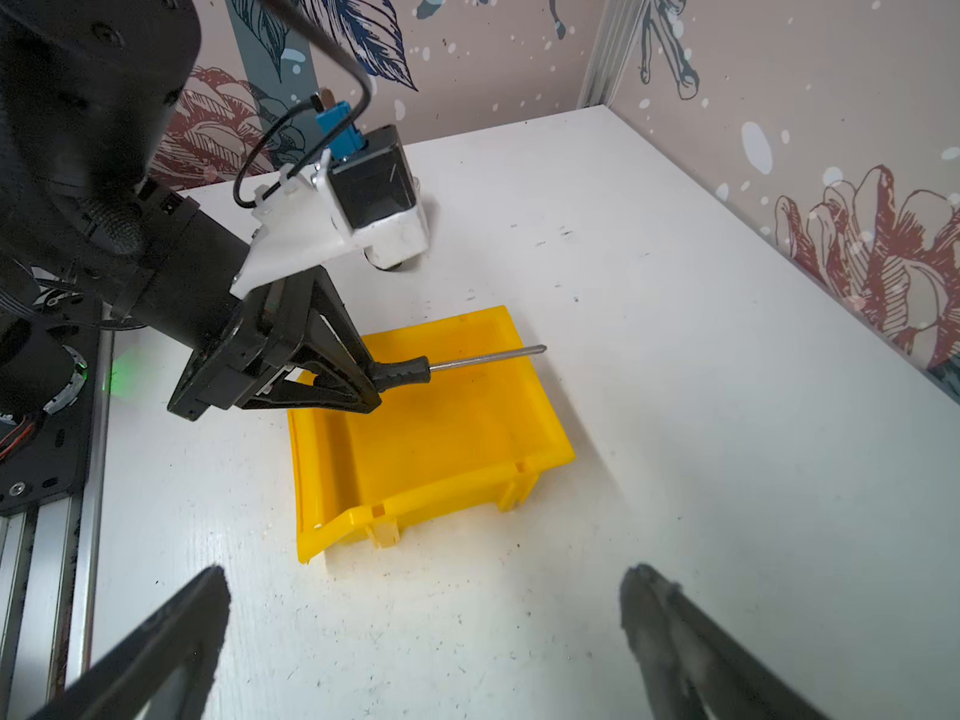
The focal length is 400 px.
how much further forward from fingertips to the screwdriver
A: 0.69 m
B: 0.33 m
C: 0.15 m
D: 1.48 m
C: 0.15 m
